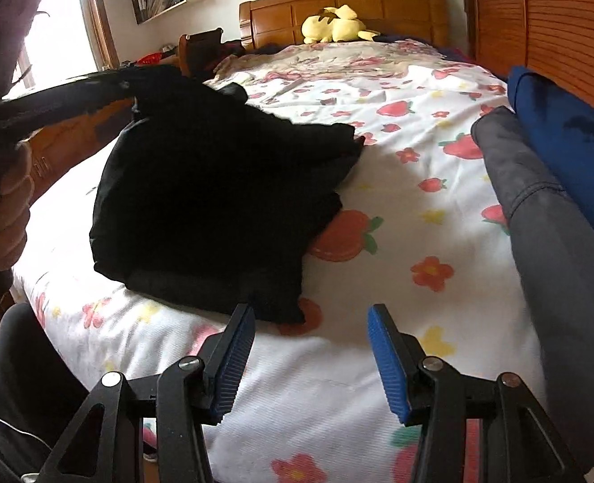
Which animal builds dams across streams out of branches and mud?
The beaver.
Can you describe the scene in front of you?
I'm looking along a bed with a white sheet printed with fruit and flowers, and a yellow plush toy sits near the wooden headboard. A piece of black fabric is on the left side of the bed, with a hand and a dark gripper-like device beside it. Dark grey and blue fabric lies along the right side.
Distance, pixel 403,105 to the flowered bedsheet at pixel 408,193? Use centimeters.
They're about 30.4 cm apart.
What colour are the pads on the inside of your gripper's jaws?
The pads on my gripper's jaws are blue.
Report the point-to-point distance between pixel 421,163 and pixel 117,181. Use centimeters.
Straight line: 33.7 cm.
Nearer to camera: the flowered bedsheet at pixel 408,193, or the yellow plush toy at pixel 336,25?
That's the flowered bedsheet.
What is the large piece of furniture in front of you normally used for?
It's a bed, which is normally used for sleeping.
Let me check the distance from the yellow plush toy at pixel 336,25 to pixel 215,360. Use centimeters.
approx 175.4 cm
